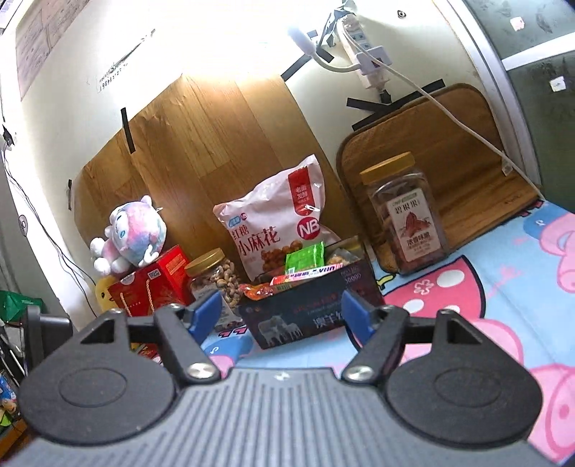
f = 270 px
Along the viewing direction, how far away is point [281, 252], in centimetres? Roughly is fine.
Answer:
50 centimetres
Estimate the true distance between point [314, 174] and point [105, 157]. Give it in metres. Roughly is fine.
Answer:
0.57 metres
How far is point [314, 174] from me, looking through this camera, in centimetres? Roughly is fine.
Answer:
51 centimetres
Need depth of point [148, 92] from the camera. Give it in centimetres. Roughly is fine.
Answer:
54 centimetres
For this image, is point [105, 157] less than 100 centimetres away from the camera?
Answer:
yes
